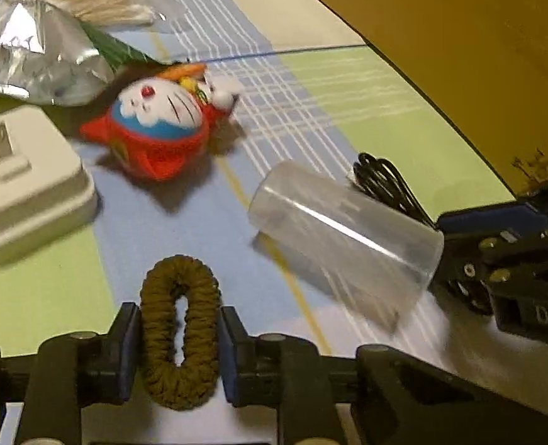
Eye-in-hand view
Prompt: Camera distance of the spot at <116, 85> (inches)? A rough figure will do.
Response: roughly 8 inches

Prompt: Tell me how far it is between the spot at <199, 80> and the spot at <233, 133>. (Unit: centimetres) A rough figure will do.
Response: roughly 4 centimetres

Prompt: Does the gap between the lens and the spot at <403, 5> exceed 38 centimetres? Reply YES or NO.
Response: NO

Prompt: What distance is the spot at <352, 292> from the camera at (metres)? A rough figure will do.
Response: roughly 0.20 metres

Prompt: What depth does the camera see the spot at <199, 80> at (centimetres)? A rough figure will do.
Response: roughly 21 centimetres

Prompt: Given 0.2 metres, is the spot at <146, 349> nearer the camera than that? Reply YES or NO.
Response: YES

